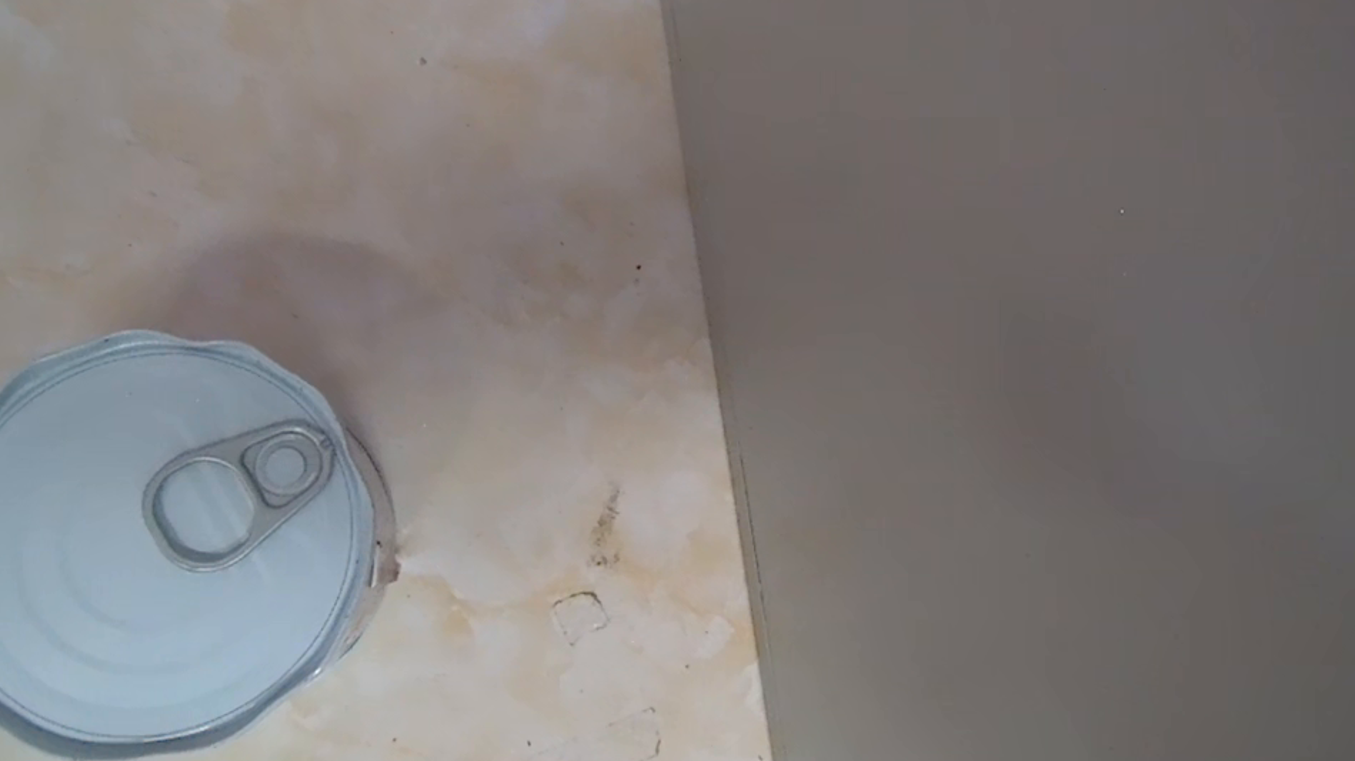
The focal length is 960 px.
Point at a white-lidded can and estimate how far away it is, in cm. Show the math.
Position in the image: (157, 558)
Edge pixels: (18, 374), (260, 712)
Apparent span = sqrt((260 - 18)^2 + (712 - 374)^2) = 416 px
Actual span: about 7.2 cm
Depth = focal length * actual span / apparent span = 960 * 7.2 / 416 = 16.6 cm
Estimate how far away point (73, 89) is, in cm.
23.8
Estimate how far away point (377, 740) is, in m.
0.24
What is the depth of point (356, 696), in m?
0.24
